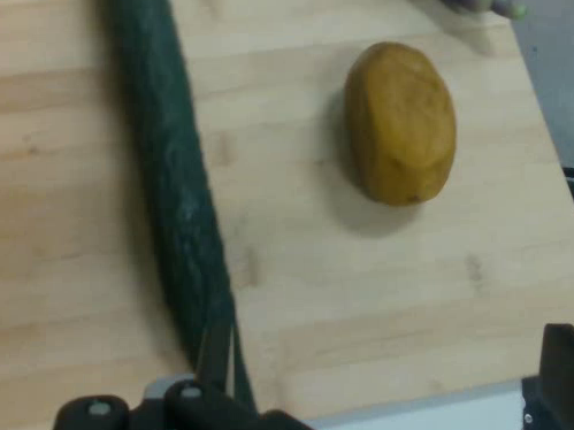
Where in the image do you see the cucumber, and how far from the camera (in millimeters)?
[168,173], 352 millimeters

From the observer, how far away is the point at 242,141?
1.355ft

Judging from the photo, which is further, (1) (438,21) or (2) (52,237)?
(1) (438,21)

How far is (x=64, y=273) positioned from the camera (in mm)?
372

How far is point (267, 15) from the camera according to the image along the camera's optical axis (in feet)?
1.462

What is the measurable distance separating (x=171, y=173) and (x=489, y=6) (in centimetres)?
23.3

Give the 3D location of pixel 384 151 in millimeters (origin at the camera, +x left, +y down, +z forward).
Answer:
(-51, -33, 365)

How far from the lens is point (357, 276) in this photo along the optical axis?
0.394m

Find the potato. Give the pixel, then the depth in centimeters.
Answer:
(400,123), 36.4 centimeters

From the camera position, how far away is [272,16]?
44.6 cm

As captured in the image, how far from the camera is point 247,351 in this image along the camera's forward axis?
1.220 ft

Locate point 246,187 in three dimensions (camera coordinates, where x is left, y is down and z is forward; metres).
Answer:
(0.023, -0.016, 0.403)

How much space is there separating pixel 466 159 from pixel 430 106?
0.237ft

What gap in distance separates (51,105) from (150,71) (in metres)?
0.075

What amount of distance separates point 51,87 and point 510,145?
0.279 m

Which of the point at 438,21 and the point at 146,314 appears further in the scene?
the point at 438,21

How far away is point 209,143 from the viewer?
0.410m

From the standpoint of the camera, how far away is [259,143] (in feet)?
1.359
